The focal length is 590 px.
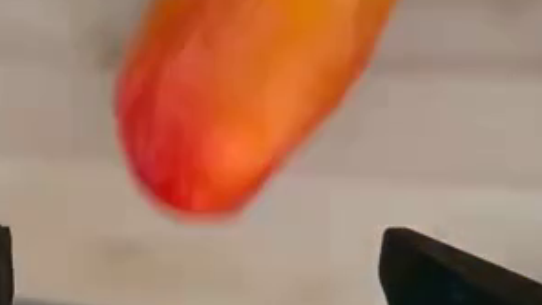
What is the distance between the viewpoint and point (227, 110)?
149mm

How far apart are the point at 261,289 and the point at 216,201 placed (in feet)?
0.390

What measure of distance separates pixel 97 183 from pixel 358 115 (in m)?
0.110

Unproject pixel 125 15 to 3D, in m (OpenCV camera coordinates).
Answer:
(-0.050, -0.047, 0.198)

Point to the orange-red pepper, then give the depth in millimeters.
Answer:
[256, 17], 138 millimeters

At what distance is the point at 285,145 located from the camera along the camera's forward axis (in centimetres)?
15.7

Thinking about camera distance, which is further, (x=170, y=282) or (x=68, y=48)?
(x=170, y=282)

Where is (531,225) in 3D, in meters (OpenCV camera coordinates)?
(0.095, 0.027, 0.244)

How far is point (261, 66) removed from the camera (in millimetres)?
143

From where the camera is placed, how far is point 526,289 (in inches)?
3.41

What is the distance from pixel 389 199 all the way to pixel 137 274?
0.401 feet

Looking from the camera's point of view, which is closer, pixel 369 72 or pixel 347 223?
pixel 369 72

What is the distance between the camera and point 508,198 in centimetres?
23.7

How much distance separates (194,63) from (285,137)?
0.100 ft

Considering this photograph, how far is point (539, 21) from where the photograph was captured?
19.5 centimetres

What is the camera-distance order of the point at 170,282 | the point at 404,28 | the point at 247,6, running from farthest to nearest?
the point at 170,282 → the point at 404,28 → the point at 247,6

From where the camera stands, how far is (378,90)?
0.695 ft

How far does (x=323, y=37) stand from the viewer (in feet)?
0.465
